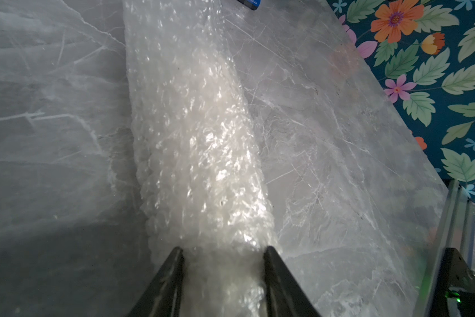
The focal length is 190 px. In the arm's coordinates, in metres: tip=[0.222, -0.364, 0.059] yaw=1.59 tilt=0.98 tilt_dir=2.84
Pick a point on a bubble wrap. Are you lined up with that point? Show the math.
Bubble wrap: at (200, 175)
Going straight down, the gripper lands at: (227, 255)
Gap right in the picture: about -0.019 m
Gap up in the picture: about 0.034 m
Picture right, in the arm's axes = (cos(yaw), sin(yaw)) = (cos(1.59), sin(1.59)) = (-0.019, 1.000)
Picture up, in the arm's axes = (-sin(yaw), cos(yaw)) = (-1.000, -0.019)
Move = gap right * picture right + gap up * picture up = -0.019 * (-0.019, 1.000) + 0.034 * (-1.000, -0.019) = (-0.034, -0.020) m
Goal = tip + move = (0.222, -0.364) + (-0.034, -0.020) = (0.188, -0.384) m
Length of the move = sqrt((-0.034)^2 + (-0.020)^2) = 0.039 m
Lined up (within 0.02 m)? 0.039 >= 0.02, so no
